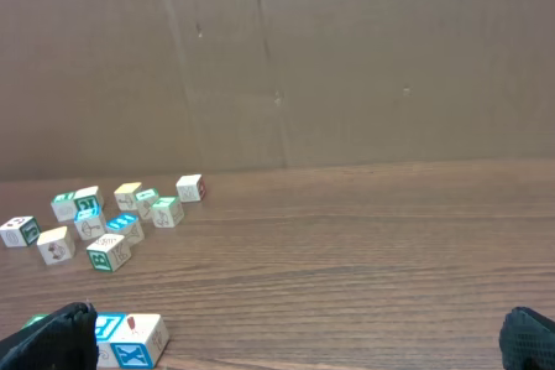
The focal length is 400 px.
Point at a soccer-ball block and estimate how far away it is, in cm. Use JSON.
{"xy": [19, 230], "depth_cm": 51.8}
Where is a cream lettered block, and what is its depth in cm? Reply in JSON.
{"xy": [57, 244], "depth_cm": 47.5}
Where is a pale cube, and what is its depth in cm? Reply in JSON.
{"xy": [139, 340], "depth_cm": 31.1}
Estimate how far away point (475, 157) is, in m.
0.603
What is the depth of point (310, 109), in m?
0.613
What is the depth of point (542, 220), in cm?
43.9
